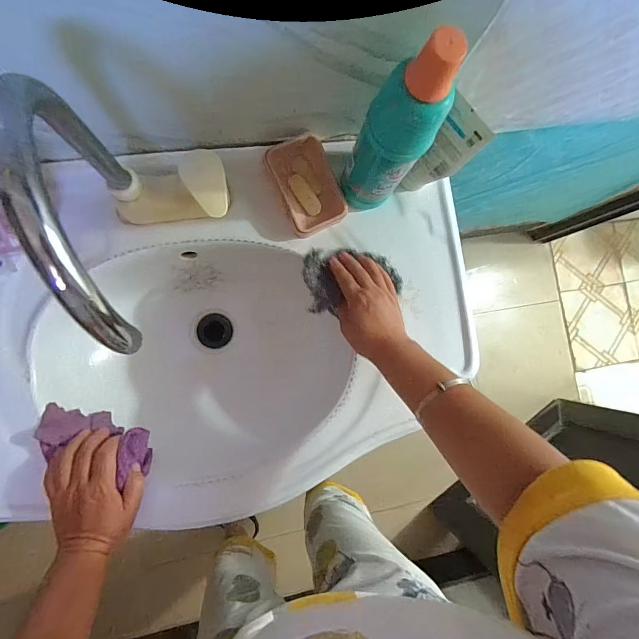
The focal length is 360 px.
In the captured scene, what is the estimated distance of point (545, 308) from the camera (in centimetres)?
133.5

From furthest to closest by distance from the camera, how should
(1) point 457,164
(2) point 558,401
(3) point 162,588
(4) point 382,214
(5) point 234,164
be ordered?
(2) point 558,401 > (3) point 162,588 > (4) point 382,214 > (5) point 234,164 > (1) point 457,164

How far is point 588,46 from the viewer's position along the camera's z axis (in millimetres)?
406

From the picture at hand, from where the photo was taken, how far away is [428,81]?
29.7 cm

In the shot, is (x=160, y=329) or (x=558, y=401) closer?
(x=160, y=329)

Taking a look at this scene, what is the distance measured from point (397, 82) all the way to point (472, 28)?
0.374 feet

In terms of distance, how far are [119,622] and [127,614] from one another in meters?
0.022

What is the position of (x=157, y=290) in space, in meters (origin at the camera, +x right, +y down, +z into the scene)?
(-0.257, -0.046, 0.577)

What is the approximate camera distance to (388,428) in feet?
1.629

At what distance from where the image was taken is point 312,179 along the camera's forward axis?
489 mm

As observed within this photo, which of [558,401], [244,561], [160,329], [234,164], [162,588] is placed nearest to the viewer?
[234,164]

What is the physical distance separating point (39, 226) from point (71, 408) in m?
0.375

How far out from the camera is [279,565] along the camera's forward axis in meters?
1.093

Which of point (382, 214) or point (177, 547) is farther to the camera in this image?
point (177, 547)

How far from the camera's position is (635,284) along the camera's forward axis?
4.522ft

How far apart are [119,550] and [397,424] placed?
3.127 feet

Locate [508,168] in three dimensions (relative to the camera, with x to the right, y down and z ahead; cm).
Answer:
(37.6, -30.1, 72.2)

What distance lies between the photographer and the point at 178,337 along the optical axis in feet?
1.962

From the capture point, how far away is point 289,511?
114.7 cm

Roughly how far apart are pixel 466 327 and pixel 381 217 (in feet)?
0.657

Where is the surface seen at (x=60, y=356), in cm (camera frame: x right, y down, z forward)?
(-34.6, 4.9, 48.4)

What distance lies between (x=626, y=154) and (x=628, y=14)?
520mm

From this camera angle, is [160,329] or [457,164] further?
[160,329]
